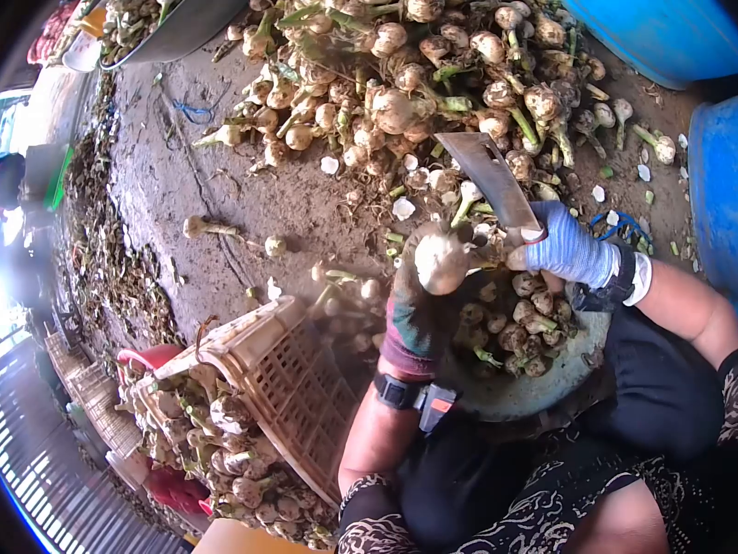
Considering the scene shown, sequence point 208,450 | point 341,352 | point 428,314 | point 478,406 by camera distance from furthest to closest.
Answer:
point 341,352 > point 478,406 > point 208,450 > point 428,314

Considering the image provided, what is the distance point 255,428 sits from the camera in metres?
0.370

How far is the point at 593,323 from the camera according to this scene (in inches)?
14.83

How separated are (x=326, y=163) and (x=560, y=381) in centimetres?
61.1

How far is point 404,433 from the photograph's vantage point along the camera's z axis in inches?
11.41

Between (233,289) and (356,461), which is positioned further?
(233,289)

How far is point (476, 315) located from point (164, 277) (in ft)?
2.617

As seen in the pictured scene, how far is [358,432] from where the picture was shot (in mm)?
307

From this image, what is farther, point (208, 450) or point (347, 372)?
point (347, 372)

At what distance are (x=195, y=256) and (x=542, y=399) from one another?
2.721 ft

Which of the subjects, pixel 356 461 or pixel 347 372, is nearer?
pixel 356 461

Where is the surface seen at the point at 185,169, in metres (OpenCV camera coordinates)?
(-0.460, -0.265, 0.556)

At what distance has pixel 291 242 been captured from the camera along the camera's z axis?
1.832ft

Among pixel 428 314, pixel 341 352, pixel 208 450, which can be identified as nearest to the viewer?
pixel 428 314

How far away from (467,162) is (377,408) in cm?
26.8

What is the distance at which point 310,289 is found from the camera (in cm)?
57.8

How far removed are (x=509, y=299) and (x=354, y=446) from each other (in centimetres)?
36.6

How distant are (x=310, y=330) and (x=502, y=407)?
0.413 meters

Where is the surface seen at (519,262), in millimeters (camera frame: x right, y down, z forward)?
(146, -15, 246)

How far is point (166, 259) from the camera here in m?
0.630

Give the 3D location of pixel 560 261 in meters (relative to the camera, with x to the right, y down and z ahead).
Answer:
(0.177, -0.016, 0.219)

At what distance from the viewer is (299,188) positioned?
524 millimetres

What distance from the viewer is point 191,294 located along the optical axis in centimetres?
63.9
